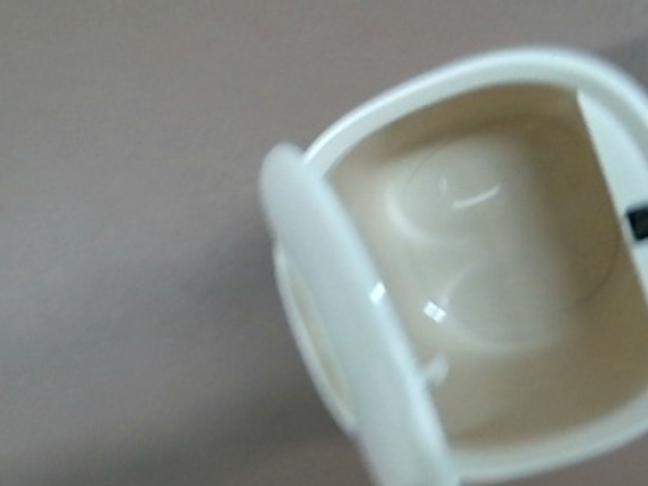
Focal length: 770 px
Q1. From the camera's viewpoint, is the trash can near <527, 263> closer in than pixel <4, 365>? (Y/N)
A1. Y.

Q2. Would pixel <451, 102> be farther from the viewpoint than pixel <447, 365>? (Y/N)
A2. N.

